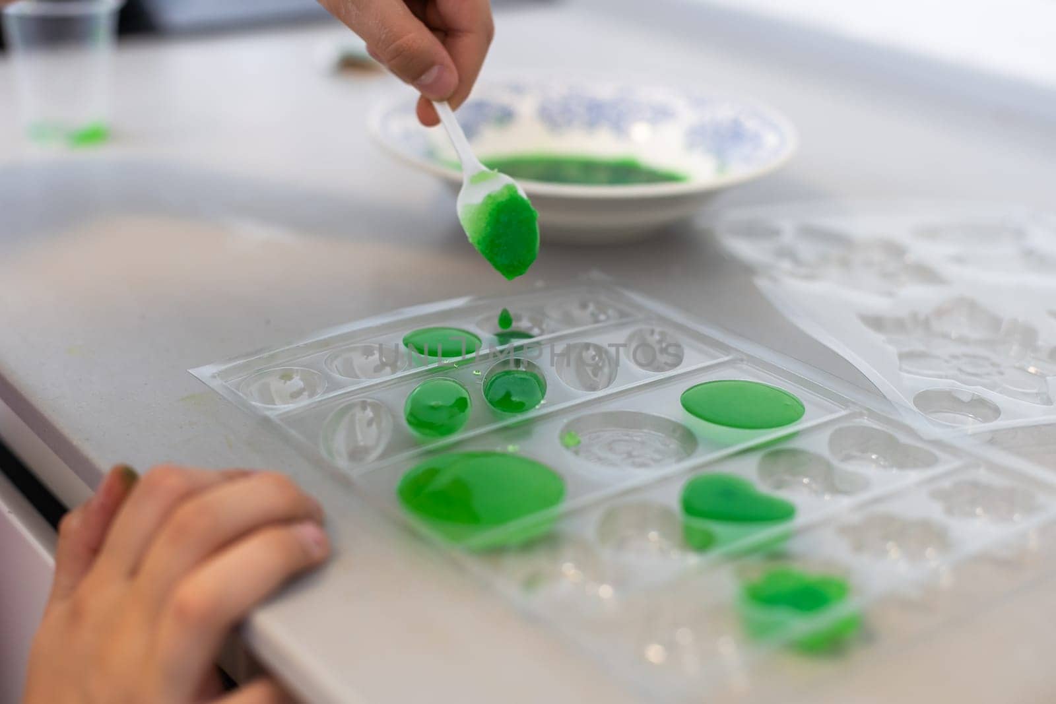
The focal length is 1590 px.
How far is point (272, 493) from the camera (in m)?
0.478
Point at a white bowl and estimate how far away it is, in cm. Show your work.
Pixel: (602, 133)
Endpoints: (371, 130), (789, 155)
Apparent size = √((789 - 371)² + (155 - 130)²) = 419 px
Actual size ≈ 20.0 cm
Distance from the camera = focal length · actual size / apparent size = 1590 · 20.0 / 419 = 75.9 cm
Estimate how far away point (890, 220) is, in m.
0.749
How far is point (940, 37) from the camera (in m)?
0.998
